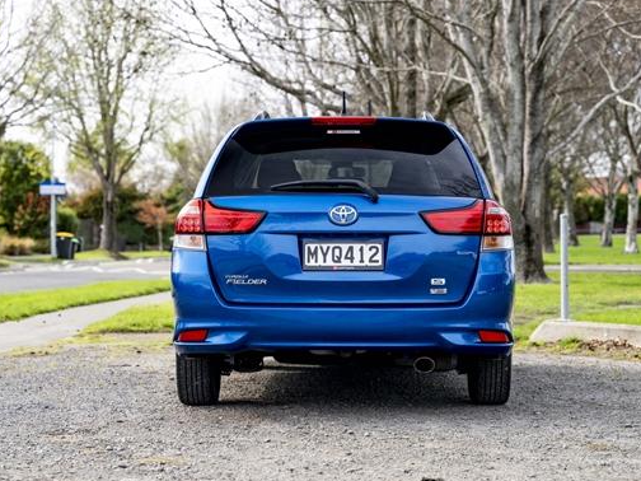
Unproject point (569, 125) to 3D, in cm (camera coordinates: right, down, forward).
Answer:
(894, -414, 3873)

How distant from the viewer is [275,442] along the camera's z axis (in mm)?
5464

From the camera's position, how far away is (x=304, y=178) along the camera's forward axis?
6460 mm

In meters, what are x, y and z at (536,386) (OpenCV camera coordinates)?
(1.52, 1.02, 7.58)

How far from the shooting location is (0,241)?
4710cm

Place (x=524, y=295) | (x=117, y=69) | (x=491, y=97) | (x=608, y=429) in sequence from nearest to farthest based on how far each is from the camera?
(x=608, y=429), (x=524, y=295), (x=491, y=97), (x=117, y=69)

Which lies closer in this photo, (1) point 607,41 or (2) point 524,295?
(2) point 524,295

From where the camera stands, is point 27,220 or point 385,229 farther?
point 27,220

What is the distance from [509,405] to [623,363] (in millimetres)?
2636

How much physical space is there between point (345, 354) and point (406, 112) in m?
17.4

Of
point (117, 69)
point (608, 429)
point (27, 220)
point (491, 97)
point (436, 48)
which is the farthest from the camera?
point (27, 220)

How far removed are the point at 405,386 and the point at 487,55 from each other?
1459 cm

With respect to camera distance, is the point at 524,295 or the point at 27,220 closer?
the point at 524,295

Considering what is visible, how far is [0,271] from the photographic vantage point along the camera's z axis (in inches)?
1247

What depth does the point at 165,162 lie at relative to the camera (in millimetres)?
77292

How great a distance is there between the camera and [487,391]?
21.6ft

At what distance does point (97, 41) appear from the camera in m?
42.0

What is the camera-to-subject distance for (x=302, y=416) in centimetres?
627

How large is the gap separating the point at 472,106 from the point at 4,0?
16711 mm

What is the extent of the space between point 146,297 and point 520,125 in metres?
7.81

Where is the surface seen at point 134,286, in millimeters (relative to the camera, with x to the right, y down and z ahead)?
(-3705, 923, 21595)

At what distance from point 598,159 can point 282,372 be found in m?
54.1

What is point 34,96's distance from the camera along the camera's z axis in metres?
40.0
